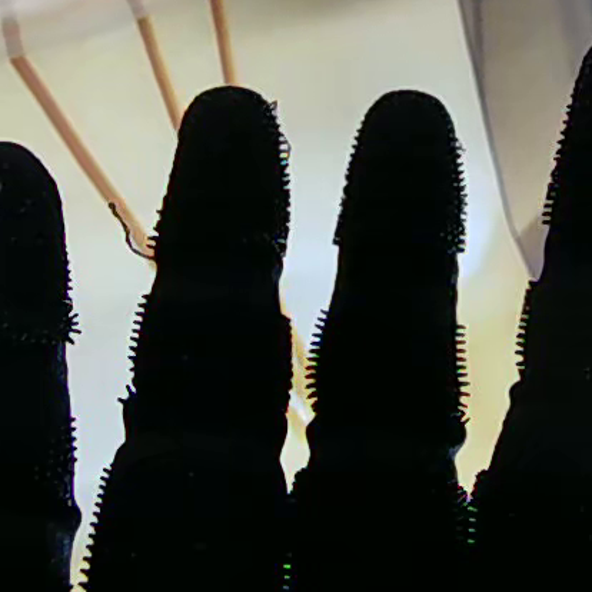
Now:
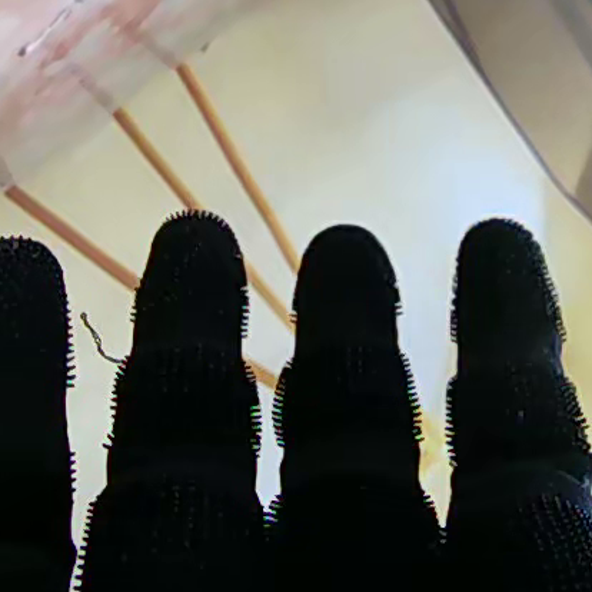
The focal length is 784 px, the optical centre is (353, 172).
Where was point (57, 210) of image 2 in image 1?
[51, 88]
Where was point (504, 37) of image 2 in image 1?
[514, 71]
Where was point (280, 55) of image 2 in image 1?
[309, 14]
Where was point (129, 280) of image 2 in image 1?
[97, 178]
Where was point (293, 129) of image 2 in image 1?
[296, 88]
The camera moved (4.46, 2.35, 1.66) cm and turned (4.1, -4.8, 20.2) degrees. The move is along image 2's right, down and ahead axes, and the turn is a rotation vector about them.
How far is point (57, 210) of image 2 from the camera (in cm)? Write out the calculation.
Match in image 1: (51, 88)
Lens distortion: small
Without the rotation = (51, 88) rotated by (-4.1, 4.8, -20.2) degrees = (123, 240)
Shift in x = 123 - 57 = 66 px
Pixels from centre = 123 - 353 = -230 px
Depth = (focal length * move right - pixels from centre * move ahead) / shift = (784 * 4.46 - (-230) * 1.66) / 66 = (3496.64 - (-381.8)) / 66 = 3878.44 / 66 = 58.8 cm
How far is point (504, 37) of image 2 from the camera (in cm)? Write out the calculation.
Match in image 1: (514, 71)
Lens distortion: small
Without the rotation = (514, 71) rotated by (-4.1, 4.8, -20.2) degrees = (545, 64)
Shift in x = 545 - 504 = 41 px
Pixels from centre = 545 - 353 = 192 px
Depth = (focal length * move right - pixels from centre * move ahead) / shift = (784 * 4.46 - 192 * 1.66) / 41 = (3496.64 - 318.72) / 41 = 3177.92 / 41 = 77.5 cm
